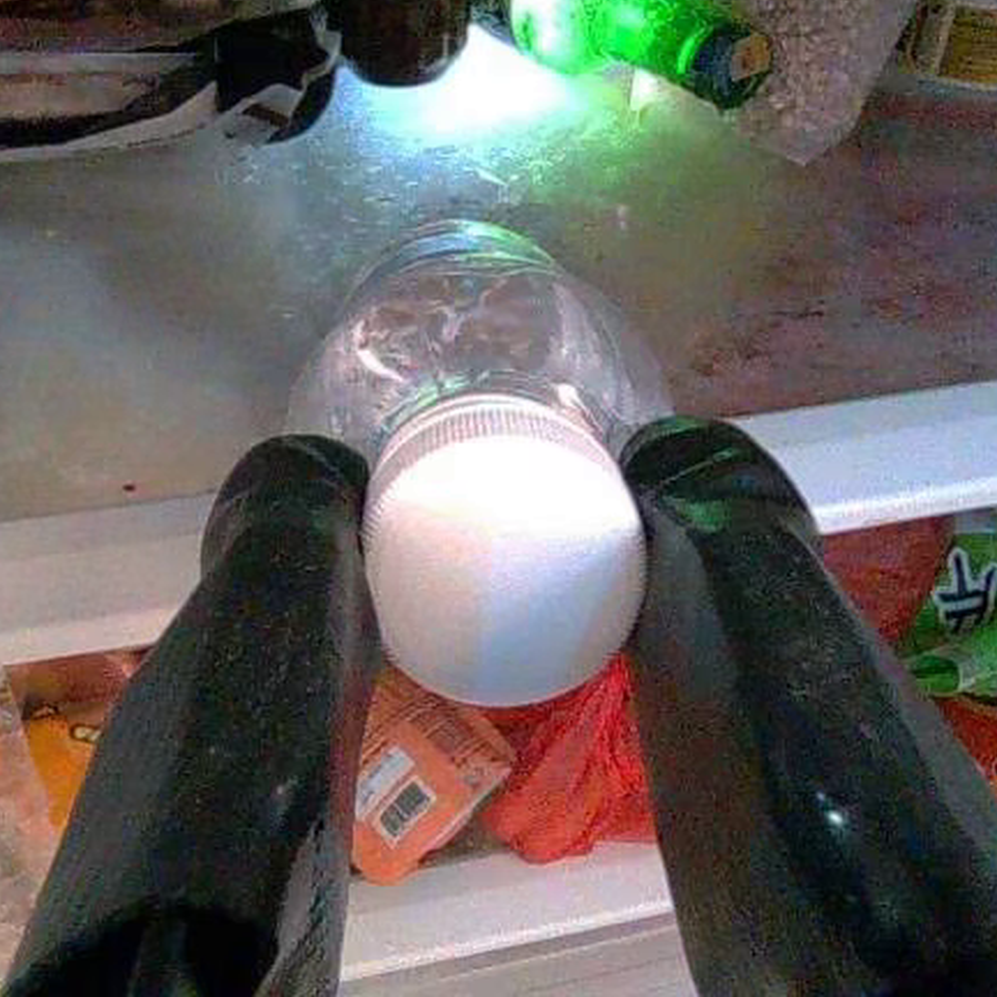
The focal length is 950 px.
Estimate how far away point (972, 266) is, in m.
0.298
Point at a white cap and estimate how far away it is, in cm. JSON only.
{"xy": [501, 525], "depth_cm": 8.4}
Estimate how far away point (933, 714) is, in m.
0.062
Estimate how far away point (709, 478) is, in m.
0.087
